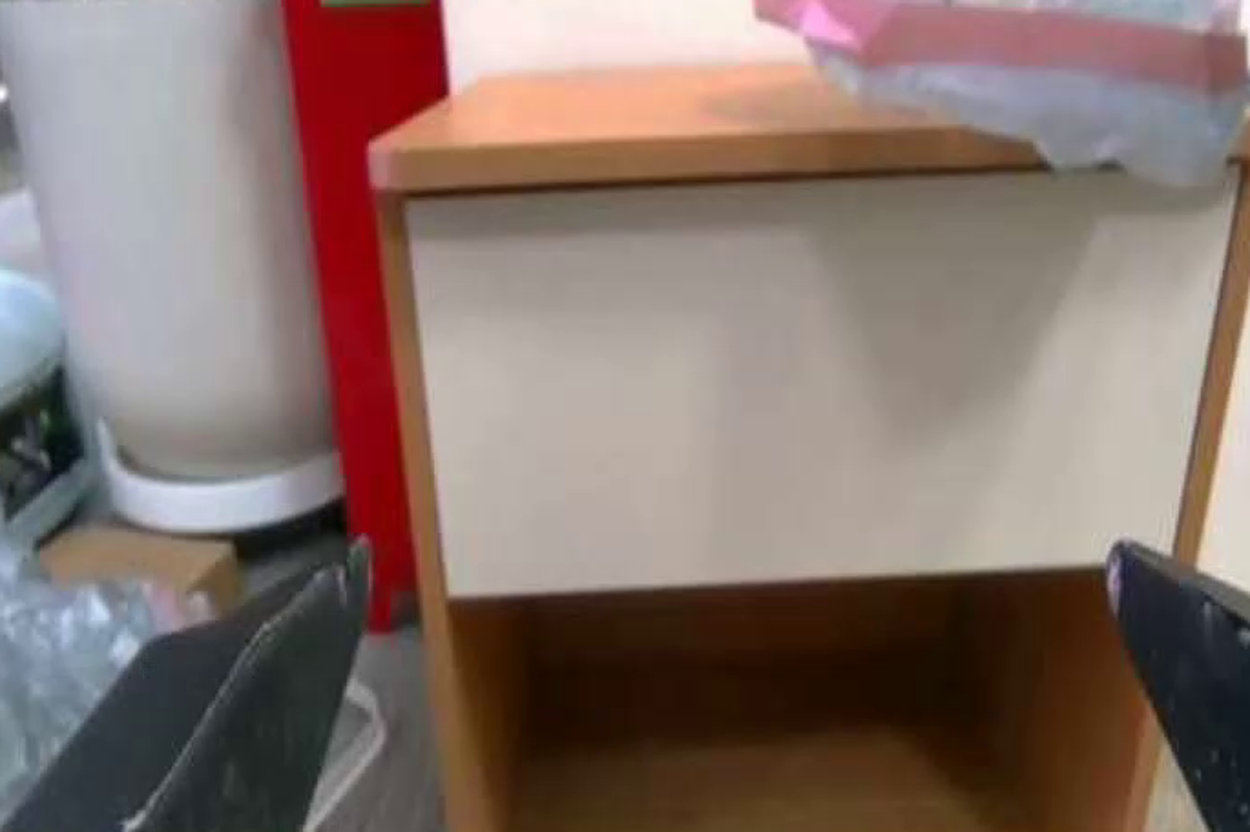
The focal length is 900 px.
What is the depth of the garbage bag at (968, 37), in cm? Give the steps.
True size ≈ 15.2 cm
Endpoints: (798, 37), (1245, 37)
Size in pixels = 1245 − 798 = 447 px
Distance from the camera = focal length × true size / size in pixels = 900 × 15.2 / 447 = 30.6 cm
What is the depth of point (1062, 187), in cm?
37.5
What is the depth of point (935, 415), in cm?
41.1
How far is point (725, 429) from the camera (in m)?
0.41
